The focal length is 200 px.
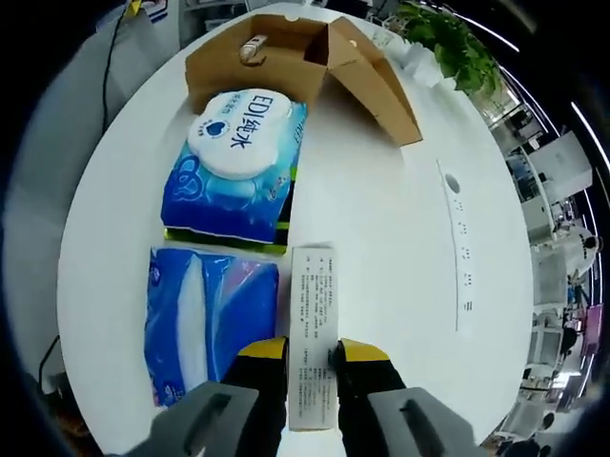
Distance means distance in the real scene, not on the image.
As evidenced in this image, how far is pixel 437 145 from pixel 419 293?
0.978ft

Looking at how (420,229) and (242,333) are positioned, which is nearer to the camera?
(242,333)

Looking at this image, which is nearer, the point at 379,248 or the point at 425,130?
the point at 379,248

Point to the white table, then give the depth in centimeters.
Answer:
(381,219), 21.9 centimeters

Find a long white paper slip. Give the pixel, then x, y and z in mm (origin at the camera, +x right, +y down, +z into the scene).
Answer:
(313, 333), at (0, 49, 106)

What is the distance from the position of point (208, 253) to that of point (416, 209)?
0.806 ft

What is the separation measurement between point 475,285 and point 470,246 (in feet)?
0.220

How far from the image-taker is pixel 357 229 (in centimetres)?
20.7

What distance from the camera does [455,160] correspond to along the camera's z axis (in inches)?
12.52

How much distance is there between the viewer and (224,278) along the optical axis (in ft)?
0.362

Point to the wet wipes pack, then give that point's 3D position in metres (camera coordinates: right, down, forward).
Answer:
(238, 162), at (-0.049, -0.054, 0.116)

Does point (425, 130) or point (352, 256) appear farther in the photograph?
point (425, 130)

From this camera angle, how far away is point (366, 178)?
22.7 centimetres

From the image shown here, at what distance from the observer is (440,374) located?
19.9 centimetres

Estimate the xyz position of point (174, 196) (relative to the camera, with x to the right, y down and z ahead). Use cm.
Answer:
(-9.7, -3.5, 11.3)

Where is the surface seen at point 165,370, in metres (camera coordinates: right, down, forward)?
(-0.093, 0.078, 0.082)

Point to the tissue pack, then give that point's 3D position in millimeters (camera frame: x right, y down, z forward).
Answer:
(205, 319), at (-62, 42, 98)

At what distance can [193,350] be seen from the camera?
90 mm

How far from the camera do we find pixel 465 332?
0.744 feet

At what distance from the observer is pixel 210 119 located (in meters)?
0.117

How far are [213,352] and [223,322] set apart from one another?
0.067 feet
